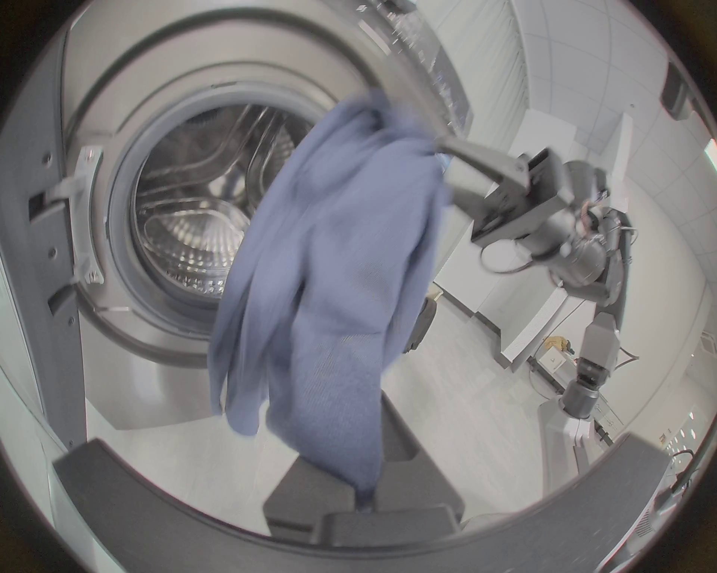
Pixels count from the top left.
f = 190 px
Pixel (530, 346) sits 134.0 cm from the camera.
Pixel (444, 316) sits 180.8 cm from the camera.
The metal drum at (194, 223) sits 35.8 cm from the camera.
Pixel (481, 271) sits 213.8 cm from the camera.
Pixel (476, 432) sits 66.5 cm from the camera.
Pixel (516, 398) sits 108.1 cm from the camera.
